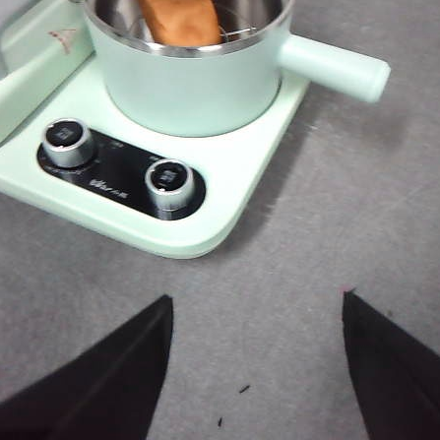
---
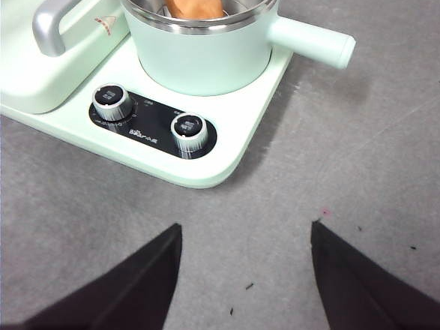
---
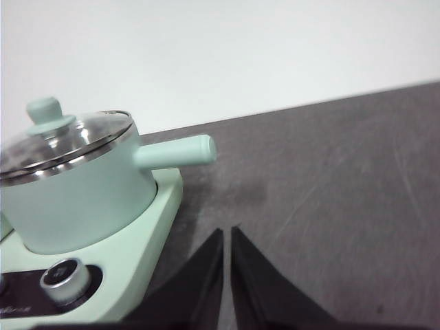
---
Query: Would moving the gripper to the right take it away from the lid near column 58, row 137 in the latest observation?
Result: yes
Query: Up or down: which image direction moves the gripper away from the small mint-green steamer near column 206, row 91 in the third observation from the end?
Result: down
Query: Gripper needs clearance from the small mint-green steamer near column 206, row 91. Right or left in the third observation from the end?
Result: right
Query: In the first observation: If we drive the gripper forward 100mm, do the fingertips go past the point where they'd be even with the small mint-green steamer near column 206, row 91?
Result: no
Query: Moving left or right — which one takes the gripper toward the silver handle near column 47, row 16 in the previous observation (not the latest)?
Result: left
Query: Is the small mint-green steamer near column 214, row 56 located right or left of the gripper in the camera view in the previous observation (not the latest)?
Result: left
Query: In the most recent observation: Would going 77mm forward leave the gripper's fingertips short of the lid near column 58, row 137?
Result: yes
